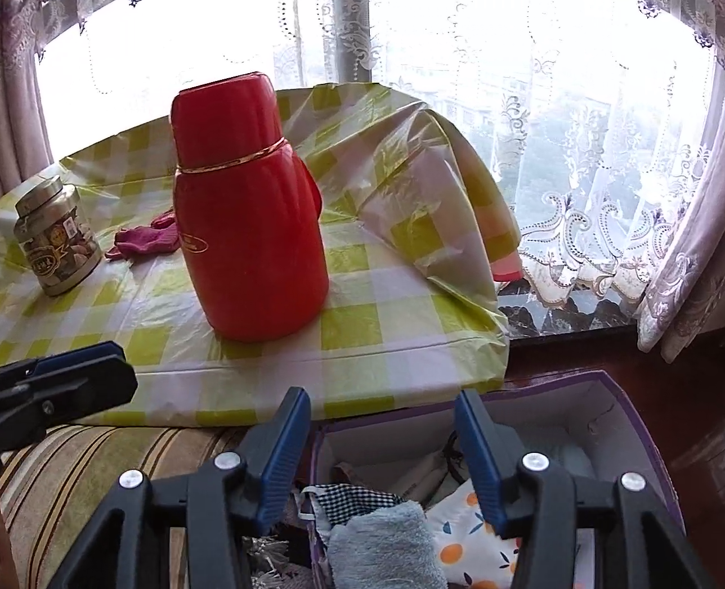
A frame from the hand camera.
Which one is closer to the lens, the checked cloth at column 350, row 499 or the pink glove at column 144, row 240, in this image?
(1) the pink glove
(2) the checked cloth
(2) the checked cloth
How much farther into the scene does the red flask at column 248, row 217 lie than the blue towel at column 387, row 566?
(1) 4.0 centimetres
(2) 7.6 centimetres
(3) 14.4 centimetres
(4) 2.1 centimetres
(2) 7.6 centimetres
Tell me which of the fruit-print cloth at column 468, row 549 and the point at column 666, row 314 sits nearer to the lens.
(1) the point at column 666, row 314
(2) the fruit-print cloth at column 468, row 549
(2) the fruit-print cloth at column 468, row 549
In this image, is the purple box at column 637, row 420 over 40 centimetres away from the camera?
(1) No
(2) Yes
(1) No
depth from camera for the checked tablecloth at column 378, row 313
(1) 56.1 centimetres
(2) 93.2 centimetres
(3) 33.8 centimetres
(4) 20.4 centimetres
(3) 33.8 centimetres
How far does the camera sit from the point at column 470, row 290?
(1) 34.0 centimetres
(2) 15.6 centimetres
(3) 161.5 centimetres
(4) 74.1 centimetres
(1) 34.0 centimetres
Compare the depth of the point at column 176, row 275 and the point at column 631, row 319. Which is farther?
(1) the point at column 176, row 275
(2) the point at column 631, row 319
(2) the point at column 631, row 319
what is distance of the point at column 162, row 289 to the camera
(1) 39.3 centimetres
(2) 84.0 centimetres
(1) 39.3 centimetres
